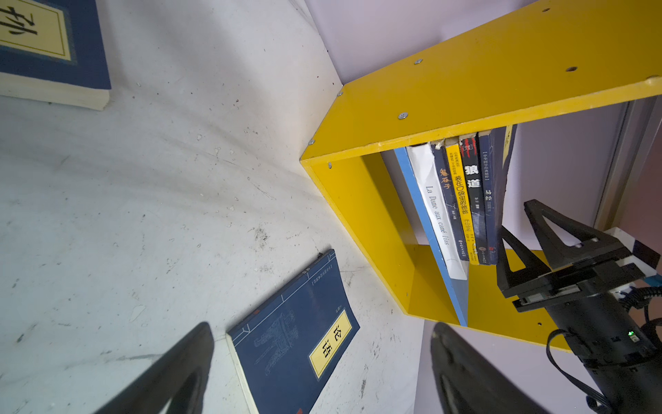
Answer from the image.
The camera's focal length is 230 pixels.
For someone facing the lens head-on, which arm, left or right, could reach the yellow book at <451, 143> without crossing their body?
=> Left
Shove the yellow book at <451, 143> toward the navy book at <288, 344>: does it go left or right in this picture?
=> Left
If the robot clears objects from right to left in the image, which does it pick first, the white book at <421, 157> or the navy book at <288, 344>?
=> The white book
